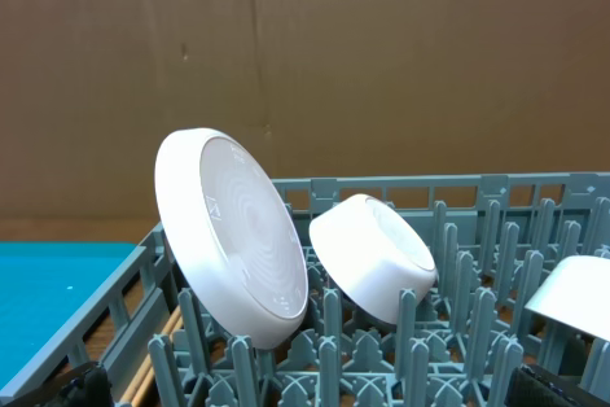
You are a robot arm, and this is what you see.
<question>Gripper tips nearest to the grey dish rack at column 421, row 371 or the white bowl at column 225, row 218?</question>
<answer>grey dish rack</answer>
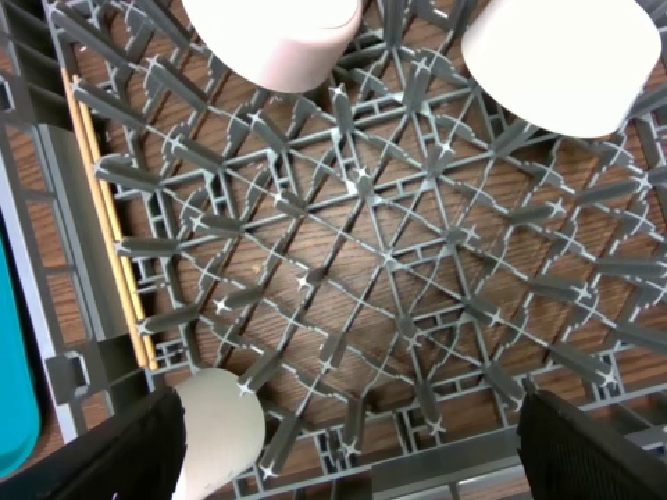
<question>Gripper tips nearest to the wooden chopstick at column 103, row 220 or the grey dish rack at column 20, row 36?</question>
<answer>wooden chopstick</answer>
